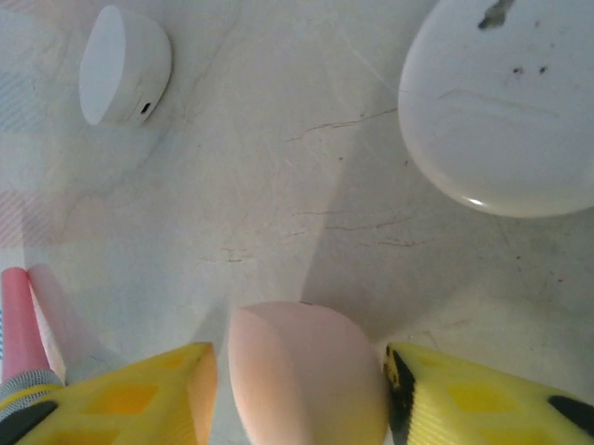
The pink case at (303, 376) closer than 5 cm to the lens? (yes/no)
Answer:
no
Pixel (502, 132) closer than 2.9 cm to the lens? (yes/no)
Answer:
no
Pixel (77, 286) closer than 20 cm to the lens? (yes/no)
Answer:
no
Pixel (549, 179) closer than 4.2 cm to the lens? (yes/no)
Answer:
no
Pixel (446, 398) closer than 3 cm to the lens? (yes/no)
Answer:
no
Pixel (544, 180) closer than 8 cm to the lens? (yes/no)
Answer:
yes
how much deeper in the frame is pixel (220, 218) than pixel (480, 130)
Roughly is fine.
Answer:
About 9 cm.
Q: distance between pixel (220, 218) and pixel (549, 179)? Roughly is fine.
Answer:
Best guess: 12 cm.
